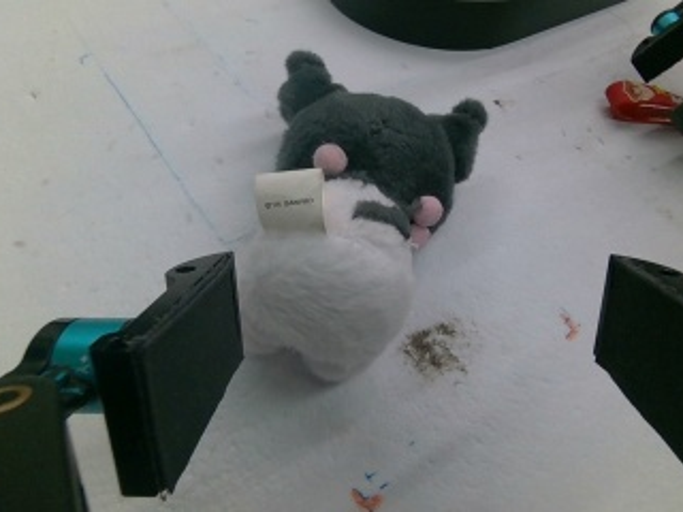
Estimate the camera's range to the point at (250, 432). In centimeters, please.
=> 14.4 centimeters
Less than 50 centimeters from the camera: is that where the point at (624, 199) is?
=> yes
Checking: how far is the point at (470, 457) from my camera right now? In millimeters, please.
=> 143 millimeters
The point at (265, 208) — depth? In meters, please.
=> 0.121 meters
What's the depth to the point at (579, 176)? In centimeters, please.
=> 22.3 centimeters
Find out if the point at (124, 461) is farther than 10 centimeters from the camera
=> no
